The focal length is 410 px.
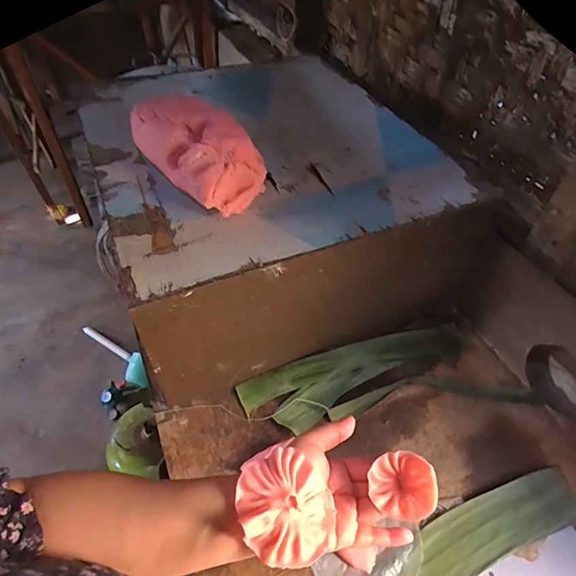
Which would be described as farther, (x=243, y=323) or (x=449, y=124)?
(x=449, y=124)

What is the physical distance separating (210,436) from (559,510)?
46.7 centimetres

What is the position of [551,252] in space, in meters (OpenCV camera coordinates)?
(0.392, -0.052, 0.605)

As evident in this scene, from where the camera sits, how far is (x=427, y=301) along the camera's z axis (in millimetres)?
666

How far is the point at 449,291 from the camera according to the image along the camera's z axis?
26.99 inches

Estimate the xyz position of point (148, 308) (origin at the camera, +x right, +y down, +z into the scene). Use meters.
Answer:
(-0.149, 0.022, 0.432)

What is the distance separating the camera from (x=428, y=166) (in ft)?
2.031

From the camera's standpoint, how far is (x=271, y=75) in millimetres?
844

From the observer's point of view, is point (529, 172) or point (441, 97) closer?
point (529, 172)

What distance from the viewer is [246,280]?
0.471 m

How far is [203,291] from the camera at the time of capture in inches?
17.69

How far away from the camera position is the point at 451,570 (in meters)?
0.481

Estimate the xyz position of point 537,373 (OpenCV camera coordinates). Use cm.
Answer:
(41.7, 14.3, 67.9)

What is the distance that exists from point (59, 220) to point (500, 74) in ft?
6.275

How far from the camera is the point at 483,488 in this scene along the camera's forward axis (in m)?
0.541

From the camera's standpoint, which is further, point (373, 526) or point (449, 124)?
point (449, 124)

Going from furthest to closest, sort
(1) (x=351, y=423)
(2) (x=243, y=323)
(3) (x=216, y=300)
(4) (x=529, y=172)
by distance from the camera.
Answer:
(4) (x=529, y=172) > (2) (x=243, y=323) > (3) (x=216, y=300) > (1) (x=351, y=423)

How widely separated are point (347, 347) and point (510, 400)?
0.859 feet

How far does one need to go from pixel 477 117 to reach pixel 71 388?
149.4 cm

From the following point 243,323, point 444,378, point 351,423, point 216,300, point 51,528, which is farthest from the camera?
point 444,378

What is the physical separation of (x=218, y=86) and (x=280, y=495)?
2.553 feet

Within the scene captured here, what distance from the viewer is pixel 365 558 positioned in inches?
18.93

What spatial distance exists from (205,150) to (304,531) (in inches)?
16.67
